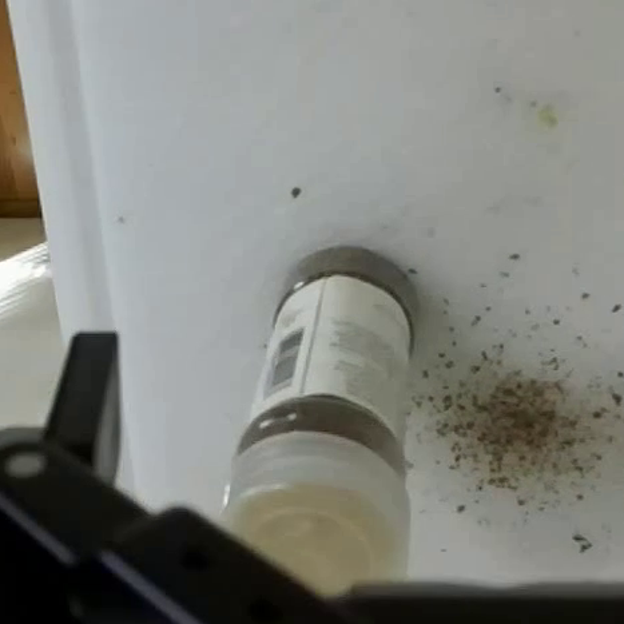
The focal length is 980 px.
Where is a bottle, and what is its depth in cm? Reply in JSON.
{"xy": [314, 505], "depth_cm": 22.0}
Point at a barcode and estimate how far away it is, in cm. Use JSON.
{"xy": [285, 361], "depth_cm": 26.4}
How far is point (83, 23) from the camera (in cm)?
29.8
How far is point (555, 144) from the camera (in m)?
0.280
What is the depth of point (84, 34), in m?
0.299
